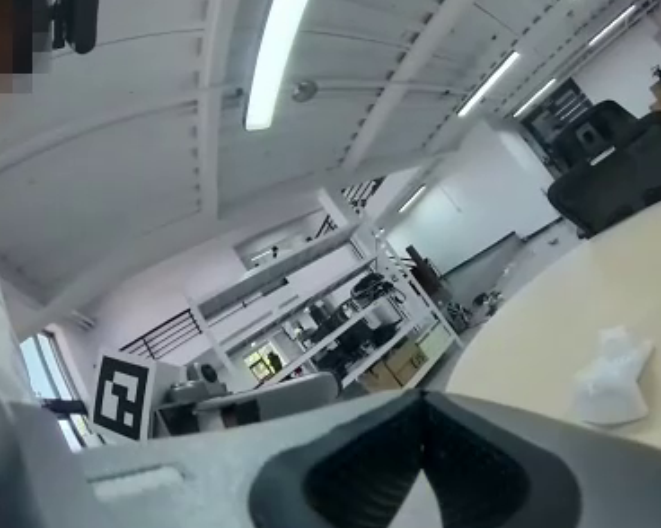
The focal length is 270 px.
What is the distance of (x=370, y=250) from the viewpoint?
3.142 metres

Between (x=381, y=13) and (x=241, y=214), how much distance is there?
88.67 inches

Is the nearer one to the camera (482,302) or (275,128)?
(275,128)

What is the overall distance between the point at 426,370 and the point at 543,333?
2.118 m

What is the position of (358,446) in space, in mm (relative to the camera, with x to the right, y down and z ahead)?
(5, 55, 75)

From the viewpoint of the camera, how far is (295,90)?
66.40 inches

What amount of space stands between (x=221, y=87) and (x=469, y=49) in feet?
9.040

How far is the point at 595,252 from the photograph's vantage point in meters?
0.552

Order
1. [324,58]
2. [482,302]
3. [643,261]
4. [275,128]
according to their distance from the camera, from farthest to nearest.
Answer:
[482,302], [275,128], [324,58], [643,261]

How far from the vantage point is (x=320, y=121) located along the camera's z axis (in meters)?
2.606

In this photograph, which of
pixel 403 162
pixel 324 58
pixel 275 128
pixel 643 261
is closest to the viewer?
pixel 643 261

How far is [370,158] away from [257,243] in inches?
223.63

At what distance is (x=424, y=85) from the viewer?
2.633 meters

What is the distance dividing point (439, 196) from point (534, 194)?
66.16 inches

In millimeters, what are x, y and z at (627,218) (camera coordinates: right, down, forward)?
(930, -154, 525)

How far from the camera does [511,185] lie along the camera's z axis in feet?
12.031

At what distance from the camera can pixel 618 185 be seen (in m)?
0.508

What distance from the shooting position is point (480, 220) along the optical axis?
162.95 inches

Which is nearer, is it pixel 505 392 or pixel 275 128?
pixel 505 392

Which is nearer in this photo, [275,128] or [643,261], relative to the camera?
[643,261]

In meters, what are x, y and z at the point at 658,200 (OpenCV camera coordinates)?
(0.990, -0.211, 0.433)

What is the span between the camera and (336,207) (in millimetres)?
3323

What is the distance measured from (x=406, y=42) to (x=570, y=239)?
3198 mm
